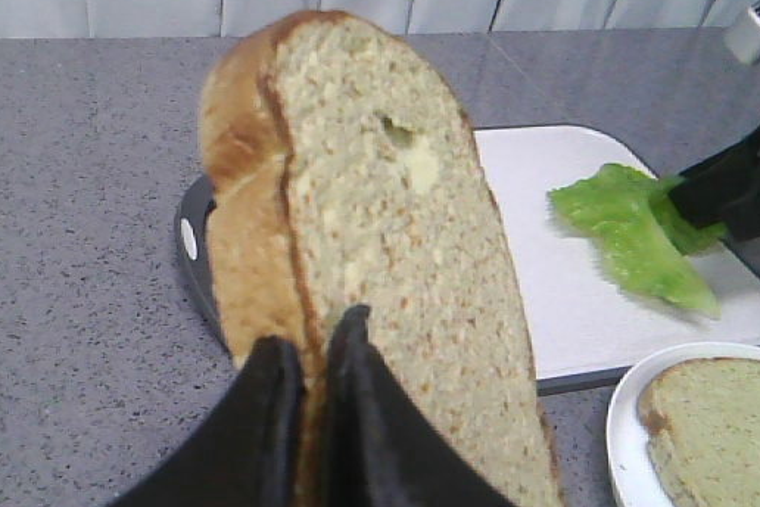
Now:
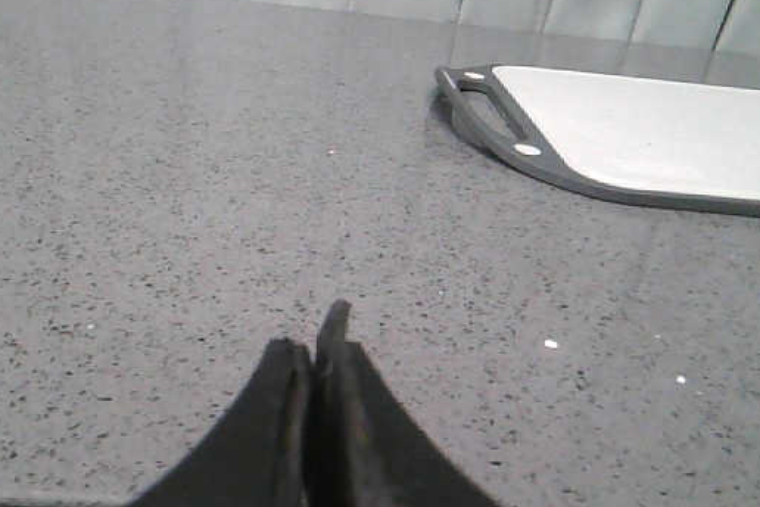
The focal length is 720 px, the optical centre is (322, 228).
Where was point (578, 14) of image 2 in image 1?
[350, 10]
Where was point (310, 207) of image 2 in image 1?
out of view
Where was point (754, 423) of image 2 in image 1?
out of view
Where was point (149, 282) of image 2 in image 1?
out of view
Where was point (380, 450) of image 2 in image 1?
on the gripper
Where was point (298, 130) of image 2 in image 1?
[7, 365]
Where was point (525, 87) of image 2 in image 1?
hidden
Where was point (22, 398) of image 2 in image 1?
out of view
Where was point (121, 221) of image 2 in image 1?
out of view
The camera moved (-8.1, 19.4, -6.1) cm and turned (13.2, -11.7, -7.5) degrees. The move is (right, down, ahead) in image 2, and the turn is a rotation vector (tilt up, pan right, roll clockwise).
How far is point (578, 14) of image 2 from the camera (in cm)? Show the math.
Match in image 1: (350, 10)
Lens distortion: small
Without the rotation = (350, 10) rotated by (-13.2, 11.7, 7.5) degrees = (514, 193)
Disparity in y = 193 - 14 = 179 px
Pixels from centre = 193 - 228 = -35 px
Depth = (focal length · move down - pixels from centre · move ahead) / disparity = (720 · 19.4 - (-35) · (-6.1)) / 179 = (13968 - 213.5) / 179 = 13754.5 / 179 = 76.8 cm
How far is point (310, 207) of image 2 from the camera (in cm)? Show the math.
Match in image 1: out of view, so can't triangulate
Depth ≈ 33.6 cm
